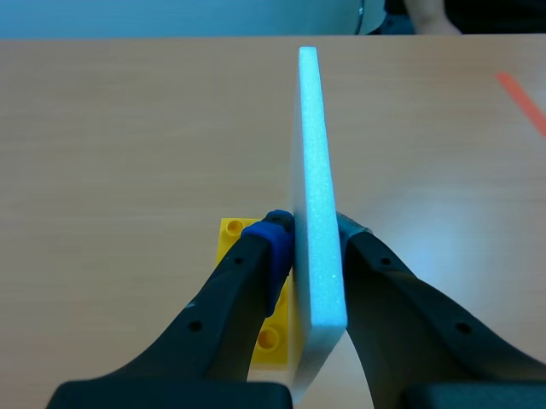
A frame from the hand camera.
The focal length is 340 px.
Tell me the distance between the surface at (13, 86) and the white card at (317, 196). Report lengths in inches. Tell me briefly.
=> It comes to 16.6 inches.
How far is the white card at (317, 196) from where the picture was taken? Report lengths in inches. Tell me briefly.
=> Approximately 3.7 inches.
camera to the surface at (366, 187) distance pls
Report lengths in inches. Tell me briefly.
=> Its depth is about 11.3 inches.
Estimate depth: the surface at (438, 271). Report lengths in inches. Tell me briefly.
=> Somewhere near 9.6 inches.
For the surface at (8, 152) and the surface at (95, 254), which is farther from the camera? Tell me briefly.
=> The farther one is the surface at (8, 152).
